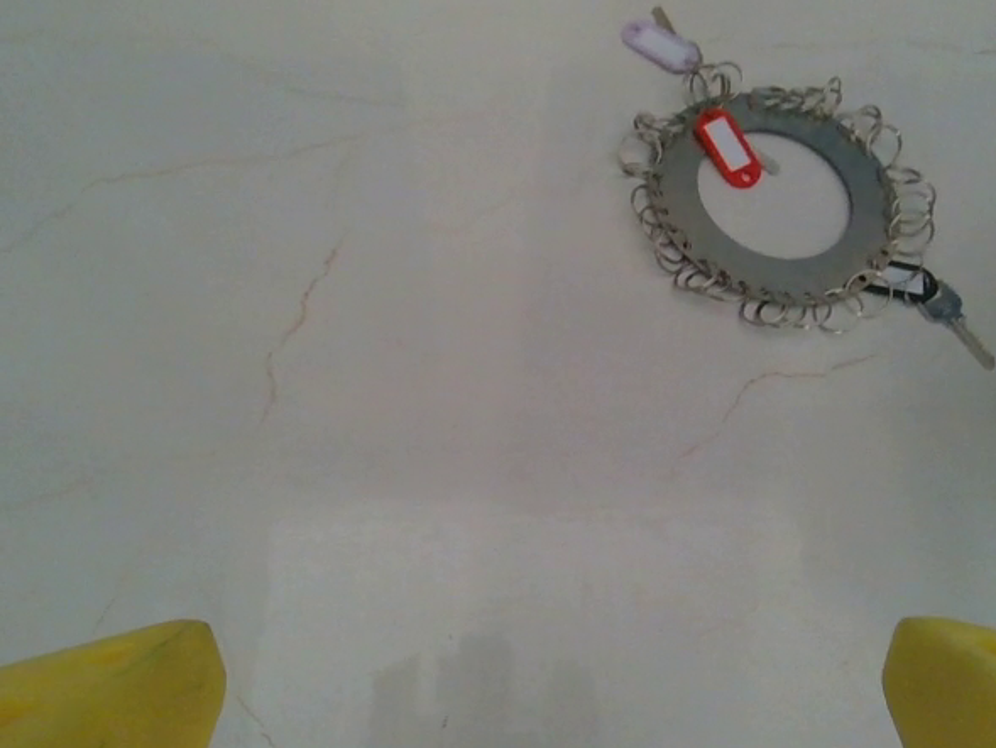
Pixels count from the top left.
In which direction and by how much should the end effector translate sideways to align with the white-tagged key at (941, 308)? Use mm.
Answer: right 203
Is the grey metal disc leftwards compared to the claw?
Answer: no
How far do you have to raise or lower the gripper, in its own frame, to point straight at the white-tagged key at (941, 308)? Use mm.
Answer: down 31
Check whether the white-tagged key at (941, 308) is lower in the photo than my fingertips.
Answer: no
